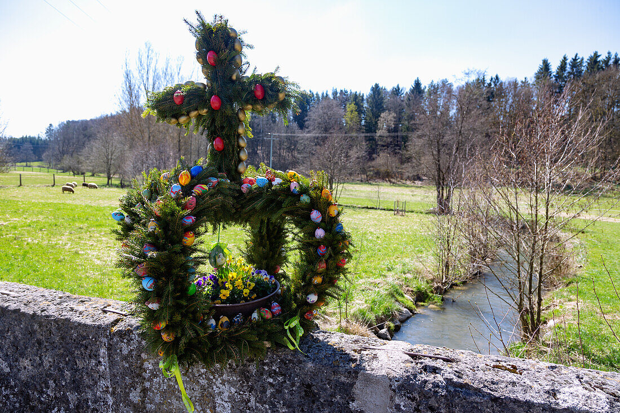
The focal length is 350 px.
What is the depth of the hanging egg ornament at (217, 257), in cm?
238.3
